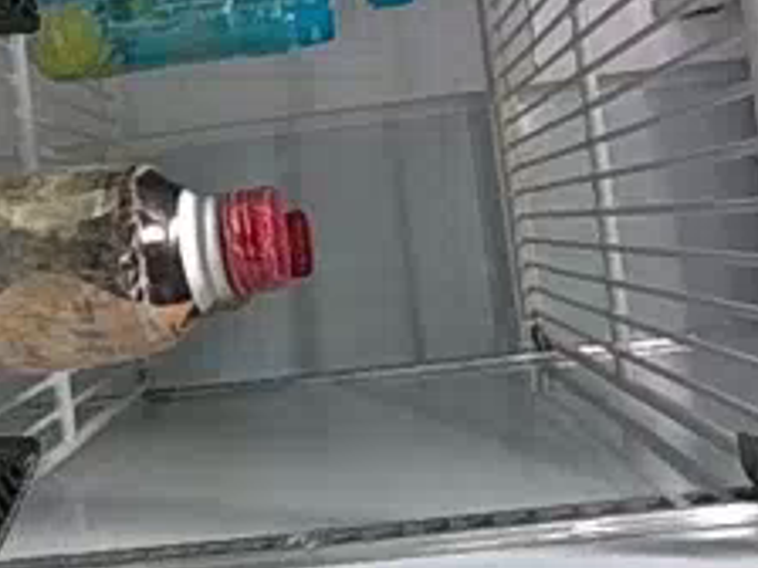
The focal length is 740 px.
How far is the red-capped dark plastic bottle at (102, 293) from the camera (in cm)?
24.9
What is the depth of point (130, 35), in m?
0.38
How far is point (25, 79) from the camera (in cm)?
37.3
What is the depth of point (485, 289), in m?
0.55
